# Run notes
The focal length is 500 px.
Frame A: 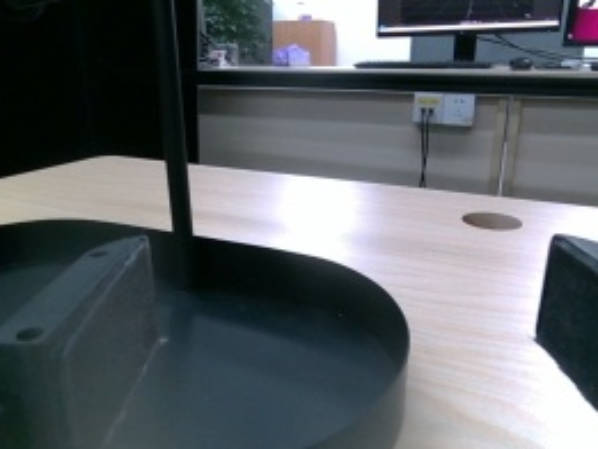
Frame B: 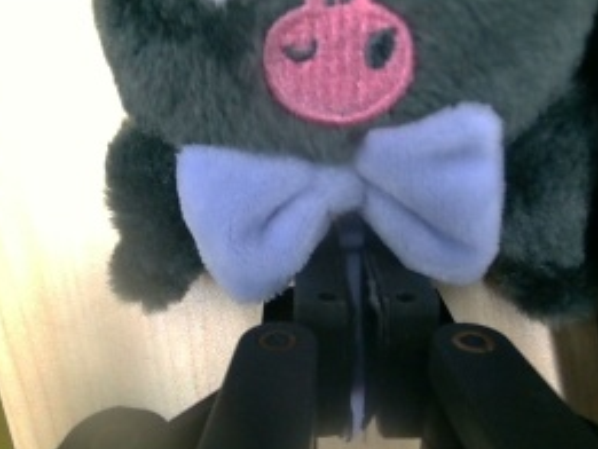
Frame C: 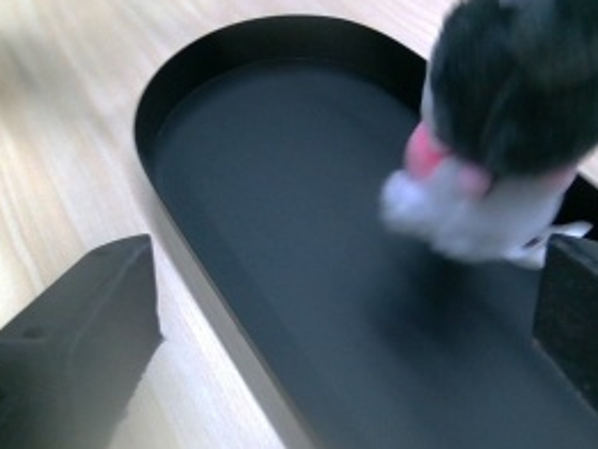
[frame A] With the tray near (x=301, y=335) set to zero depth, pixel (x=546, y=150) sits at 1.06 meters.
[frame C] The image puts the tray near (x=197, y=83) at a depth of 0.29 meters.
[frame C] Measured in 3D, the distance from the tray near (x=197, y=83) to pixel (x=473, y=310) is 0.20 meters.
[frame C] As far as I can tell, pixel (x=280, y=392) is 0.19 meters from the camera.
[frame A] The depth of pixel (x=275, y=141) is 1.67 meters.
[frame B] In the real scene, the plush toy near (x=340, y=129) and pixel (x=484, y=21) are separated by 0.03 meters, point to point.
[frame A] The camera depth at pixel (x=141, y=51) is 1.30 meters.
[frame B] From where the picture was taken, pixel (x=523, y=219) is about 0.10 meters away.
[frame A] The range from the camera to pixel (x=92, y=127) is 1.19 meters.
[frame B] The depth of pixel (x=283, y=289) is 0.09 meters.
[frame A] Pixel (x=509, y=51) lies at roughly 1.66 meters from the camera.
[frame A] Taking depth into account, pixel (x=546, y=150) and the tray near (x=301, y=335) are 1.27 meters apart.
